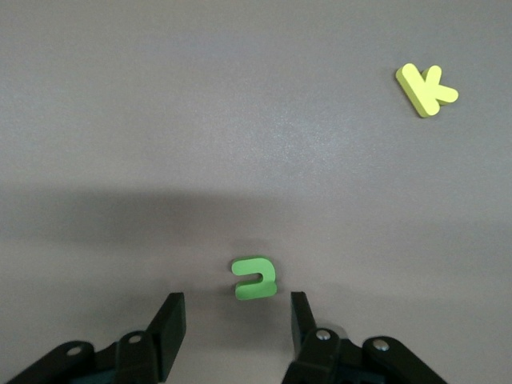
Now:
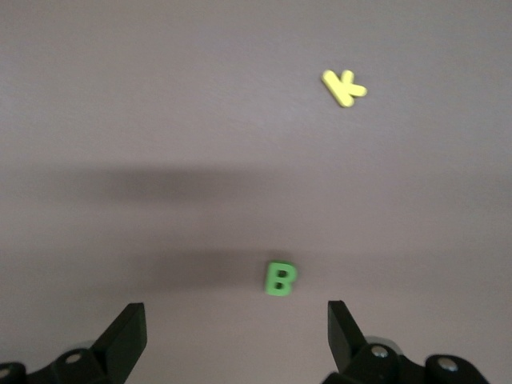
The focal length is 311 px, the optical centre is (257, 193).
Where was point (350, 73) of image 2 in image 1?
[439, 69]
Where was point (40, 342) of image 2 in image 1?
out of view
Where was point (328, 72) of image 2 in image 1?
[408, 66]
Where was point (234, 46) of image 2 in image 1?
[277, 22]
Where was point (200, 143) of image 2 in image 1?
[216, 154]
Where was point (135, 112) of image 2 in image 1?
[126, 102]
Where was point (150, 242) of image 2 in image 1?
[127, 296]
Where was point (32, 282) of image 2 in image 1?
out of view
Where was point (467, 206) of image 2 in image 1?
out of view
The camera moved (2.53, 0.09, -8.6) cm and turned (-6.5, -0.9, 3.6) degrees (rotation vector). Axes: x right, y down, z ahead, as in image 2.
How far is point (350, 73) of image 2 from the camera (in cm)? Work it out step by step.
Match in image 1: (439, 69)
Lens distortion: small
Without the rotation = (439, 69) rotated by (6.5, 0.9, -3.6) degrees = (446, 12)
Disparity in x = 446 - 350 = 96 px
Pixels from centre = 446 - 257 = 189 px
Depth = (focal length * move right - pixels from centre * move ahead) / disparity = (311 * 2.53 - 189 * (-8.6)) / 96 = (786.83 - (-1625.4)) / 96 = 2412.23 / 96 = 25.1 cm
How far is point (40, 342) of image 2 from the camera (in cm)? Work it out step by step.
Match in image 1: out of view, so can't triangulate
Estimated depth ~ 28.1 cm
